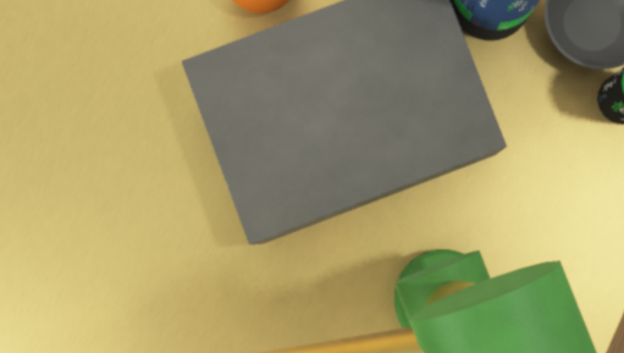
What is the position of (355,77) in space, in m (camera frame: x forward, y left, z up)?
(0.655, -0.041, 0.092)

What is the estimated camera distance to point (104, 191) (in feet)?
2.473

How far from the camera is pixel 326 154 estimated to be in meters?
0.653

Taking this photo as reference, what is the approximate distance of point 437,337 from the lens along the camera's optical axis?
29.7cm

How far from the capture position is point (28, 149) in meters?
0.766

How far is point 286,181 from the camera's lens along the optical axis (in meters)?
0.655

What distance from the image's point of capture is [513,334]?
11.05 inches

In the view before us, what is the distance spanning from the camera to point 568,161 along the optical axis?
70.3 cm

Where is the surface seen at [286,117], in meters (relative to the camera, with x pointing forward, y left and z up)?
(0.659, 0.023, 0.054)

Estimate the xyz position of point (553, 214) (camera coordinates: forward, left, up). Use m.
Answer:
(0.700, -0.248, -0.039)

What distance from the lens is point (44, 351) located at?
2.452 feet

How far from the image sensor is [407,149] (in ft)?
2.115
